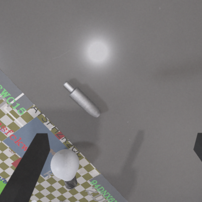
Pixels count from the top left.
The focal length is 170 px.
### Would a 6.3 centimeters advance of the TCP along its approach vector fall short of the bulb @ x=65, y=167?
no

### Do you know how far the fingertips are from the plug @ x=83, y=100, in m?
About 0.074 meters straight-line.

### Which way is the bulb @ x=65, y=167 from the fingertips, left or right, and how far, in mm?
48 millimeters left or so.

